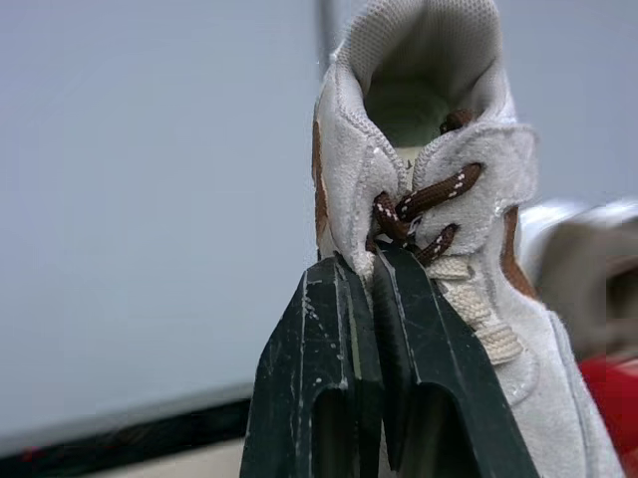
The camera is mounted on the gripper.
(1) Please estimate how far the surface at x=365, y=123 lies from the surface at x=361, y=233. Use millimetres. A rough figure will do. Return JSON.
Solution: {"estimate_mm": 24}
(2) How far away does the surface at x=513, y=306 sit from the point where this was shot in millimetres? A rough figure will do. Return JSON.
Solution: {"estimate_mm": 92}
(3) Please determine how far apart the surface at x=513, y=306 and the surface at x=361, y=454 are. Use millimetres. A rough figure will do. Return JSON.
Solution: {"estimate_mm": 52}
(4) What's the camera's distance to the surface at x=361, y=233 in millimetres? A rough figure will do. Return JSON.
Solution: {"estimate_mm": 87}
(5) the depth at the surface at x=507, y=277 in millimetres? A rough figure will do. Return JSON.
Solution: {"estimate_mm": 92}
